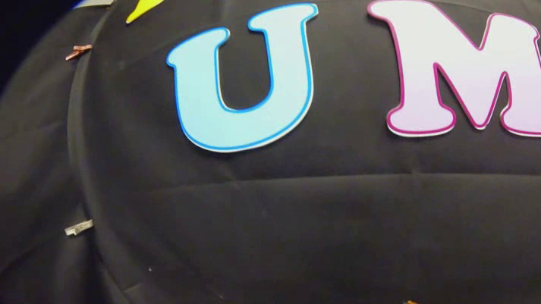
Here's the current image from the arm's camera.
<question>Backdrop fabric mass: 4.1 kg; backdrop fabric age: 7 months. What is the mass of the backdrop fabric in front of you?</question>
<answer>4.1 kg.</answer>
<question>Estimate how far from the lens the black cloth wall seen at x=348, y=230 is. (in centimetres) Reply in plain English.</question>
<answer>Somewhere near 41.7 cm.</answer>
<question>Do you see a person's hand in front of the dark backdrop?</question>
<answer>No.</answer>
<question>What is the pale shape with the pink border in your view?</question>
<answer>A cutout letter M.</answer>
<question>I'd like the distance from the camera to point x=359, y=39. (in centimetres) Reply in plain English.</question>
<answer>About 40.3 cm from the camera.</answer>
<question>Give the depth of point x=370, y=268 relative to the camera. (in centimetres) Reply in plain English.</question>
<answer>About 40.1 cm from the camera.</answer>
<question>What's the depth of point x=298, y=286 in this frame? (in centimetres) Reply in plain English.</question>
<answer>I'd say 45.4 cm.</answer>
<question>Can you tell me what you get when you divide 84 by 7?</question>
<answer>Dividing 84 by 7 gives 12.</answer>
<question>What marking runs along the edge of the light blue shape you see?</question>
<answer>A darker blue outline.</answer>
